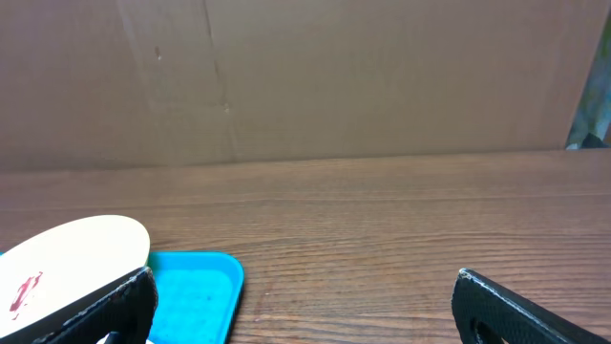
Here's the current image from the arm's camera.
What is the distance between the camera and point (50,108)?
around 61.7 cm
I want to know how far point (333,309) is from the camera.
around 30.3 cm
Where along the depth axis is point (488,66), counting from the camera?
around 53.4 cm
